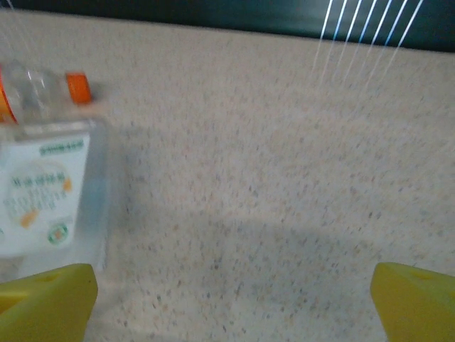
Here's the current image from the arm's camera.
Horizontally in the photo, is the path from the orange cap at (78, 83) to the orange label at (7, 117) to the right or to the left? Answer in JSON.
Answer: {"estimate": "left"}
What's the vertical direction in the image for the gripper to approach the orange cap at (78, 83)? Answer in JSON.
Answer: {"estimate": "up"}
